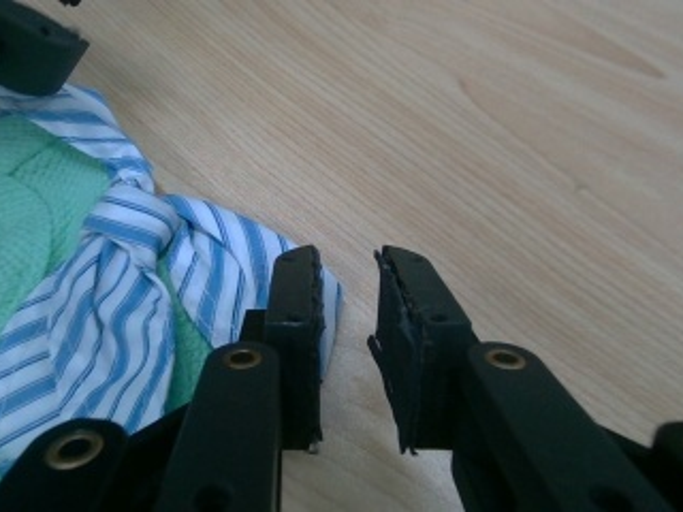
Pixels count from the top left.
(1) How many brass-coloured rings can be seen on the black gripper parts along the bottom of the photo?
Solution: There are three brass-coloured rings.
(2) Which is closer: the surface at (201,58), the surface at (366,459)? Answer in a sentence.
Solution: I'd say the surface at (366,459).
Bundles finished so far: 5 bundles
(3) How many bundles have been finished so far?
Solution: 5 bundles have been finished so far.
(4) Depth of the striped cloth at (122,310) from the viewer? Tell me briefly.
Solution: Around 112 mm.
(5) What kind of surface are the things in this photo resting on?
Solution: A light wood-grain surface
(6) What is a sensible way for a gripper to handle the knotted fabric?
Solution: Pinch a loose end gently and pull slowly so the fabric doesn't snag or tighten.
